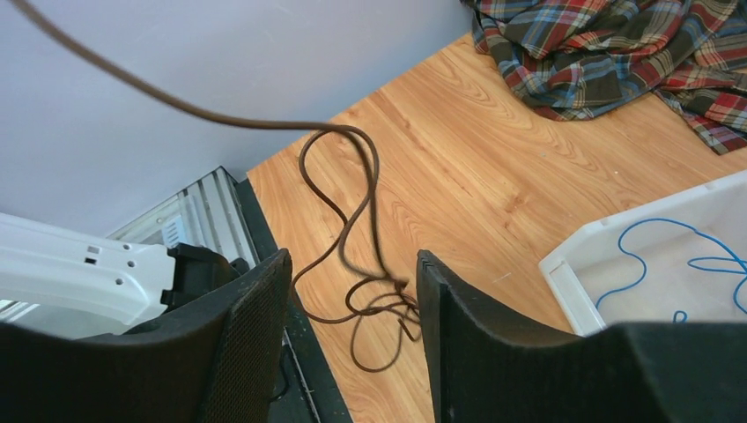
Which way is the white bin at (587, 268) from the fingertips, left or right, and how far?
22.8 centimeters right
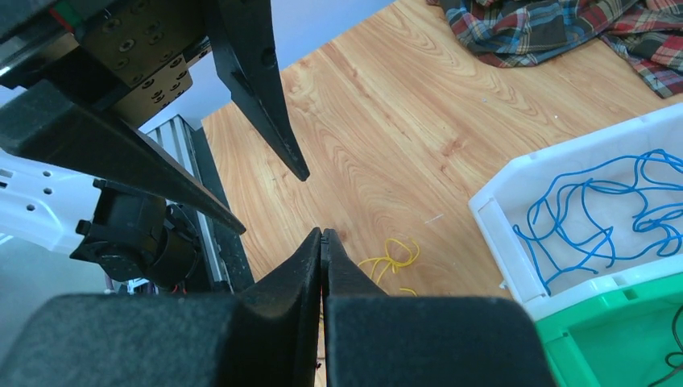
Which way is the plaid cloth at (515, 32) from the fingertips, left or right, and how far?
23.3 centimeters right
